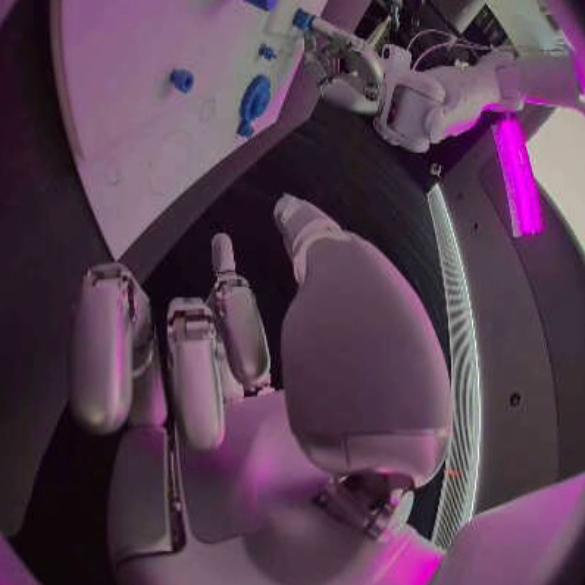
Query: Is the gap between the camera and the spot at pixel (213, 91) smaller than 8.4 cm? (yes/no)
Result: no
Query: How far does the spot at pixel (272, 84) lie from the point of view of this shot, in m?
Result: From the viewpoint of this photo, the spot at pixel (272, 84) is 0.25 m away.
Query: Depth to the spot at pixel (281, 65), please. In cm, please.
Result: The depth of the spot at pixel (281, 65) is 23 cm.
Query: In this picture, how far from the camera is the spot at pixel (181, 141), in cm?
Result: The spot at pixel (181, 141) has a depth from the camera of 15 cm.
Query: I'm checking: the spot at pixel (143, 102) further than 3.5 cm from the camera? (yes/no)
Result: yes
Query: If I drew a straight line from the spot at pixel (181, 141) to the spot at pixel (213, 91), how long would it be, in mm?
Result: The spot at pixel (213, 91) lies at a distance from the spot at pixel (181, 141) of about 54 mm.
